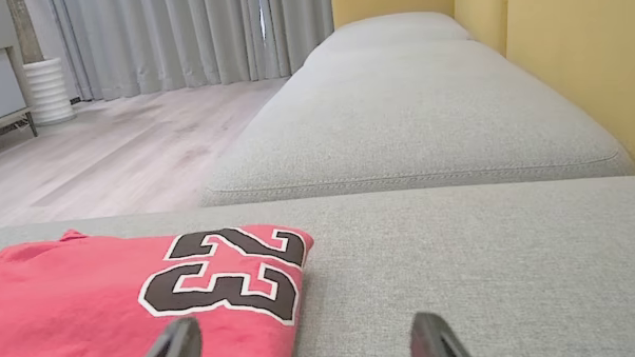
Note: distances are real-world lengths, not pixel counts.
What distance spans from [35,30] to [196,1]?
1077 millimetres

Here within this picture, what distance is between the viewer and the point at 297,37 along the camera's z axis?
12.186 feet

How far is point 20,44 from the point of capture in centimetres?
321.6

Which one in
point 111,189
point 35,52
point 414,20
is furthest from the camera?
point 35,52

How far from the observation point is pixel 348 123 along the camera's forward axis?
75.3 centimetres

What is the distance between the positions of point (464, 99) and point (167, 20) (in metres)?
3.370

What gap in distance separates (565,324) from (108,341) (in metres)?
0.221

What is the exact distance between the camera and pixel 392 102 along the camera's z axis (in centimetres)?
82.6

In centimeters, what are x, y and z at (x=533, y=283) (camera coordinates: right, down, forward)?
(11.9, 5.8, 28.4)

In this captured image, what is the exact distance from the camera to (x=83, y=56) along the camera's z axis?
3920 millimetres

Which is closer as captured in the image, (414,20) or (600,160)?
(600,160)

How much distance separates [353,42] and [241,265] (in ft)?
5.184

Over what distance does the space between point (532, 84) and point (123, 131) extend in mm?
2346

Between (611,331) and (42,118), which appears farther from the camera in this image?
(42,118)

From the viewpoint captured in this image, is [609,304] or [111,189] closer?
[609,304]

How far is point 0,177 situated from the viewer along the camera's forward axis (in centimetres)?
223.5

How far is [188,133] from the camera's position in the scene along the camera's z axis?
2.544 metres

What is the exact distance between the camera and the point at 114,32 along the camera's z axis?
3.853 metres

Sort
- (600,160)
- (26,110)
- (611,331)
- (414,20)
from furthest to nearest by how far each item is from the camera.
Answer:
1. (26,110)
2. (414,20)
3. (600,160)
4. (611,331)

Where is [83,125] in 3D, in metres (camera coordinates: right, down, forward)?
(-1.350, -0.300, 3.072)

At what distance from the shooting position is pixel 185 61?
3855 mm

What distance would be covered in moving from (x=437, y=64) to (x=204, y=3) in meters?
2.958

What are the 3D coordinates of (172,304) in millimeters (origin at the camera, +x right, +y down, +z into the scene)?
(-68, 58, 233)
